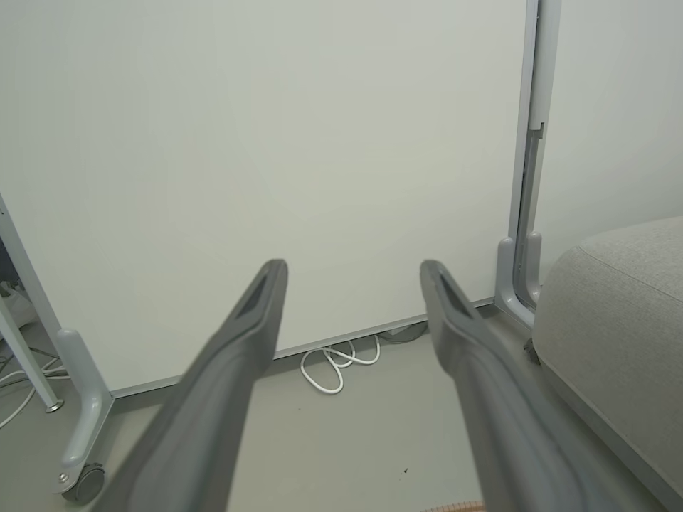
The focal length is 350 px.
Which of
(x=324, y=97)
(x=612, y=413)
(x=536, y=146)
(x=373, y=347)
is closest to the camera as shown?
(x=612, y=413)

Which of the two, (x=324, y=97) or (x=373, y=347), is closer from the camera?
(x=324, y=97)

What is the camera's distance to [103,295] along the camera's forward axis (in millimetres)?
670

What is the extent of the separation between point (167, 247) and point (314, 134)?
0.34 m

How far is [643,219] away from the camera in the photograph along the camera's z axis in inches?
34.78

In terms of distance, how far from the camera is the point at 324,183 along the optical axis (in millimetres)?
669

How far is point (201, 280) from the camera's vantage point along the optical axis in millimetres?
697

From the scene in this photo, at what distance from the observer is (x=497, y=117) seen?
2.256 ft

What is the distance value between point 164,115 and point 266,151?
16.9 cm

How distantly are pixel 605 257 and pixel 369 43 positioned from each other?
52.3 cm

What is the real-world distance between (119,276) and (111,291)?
35 mm

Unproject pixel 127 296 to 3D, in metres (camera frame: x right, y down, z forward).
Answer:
(-0.405, 0.076, 0.679)

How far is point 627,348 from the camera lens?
0.43 meters

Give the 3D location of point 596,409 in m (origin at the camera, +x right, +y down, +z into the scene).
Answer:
(0.390, 0.237, 0.500)

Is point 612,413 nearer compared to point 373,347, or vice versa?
point 612,413

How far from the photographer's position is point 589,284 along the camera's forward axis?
1.633 ft

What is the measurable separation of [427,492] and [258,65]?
0.75 metres

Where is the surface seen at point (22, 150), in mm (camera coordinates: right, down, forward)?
(-502, -166, 550)

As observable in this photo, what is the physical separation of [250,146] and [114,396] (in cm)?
60.6

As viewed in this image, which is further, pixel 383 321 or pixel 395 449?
pixel 383 321

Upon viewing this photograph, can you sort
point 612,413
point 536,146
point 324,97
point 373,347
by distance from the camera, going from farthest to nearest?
point 373,347, point 536,146, point 324,97, point 612,413

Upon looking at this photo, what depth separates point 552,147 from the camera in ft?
2.43

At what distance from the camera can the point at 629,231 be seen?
53.4 cm
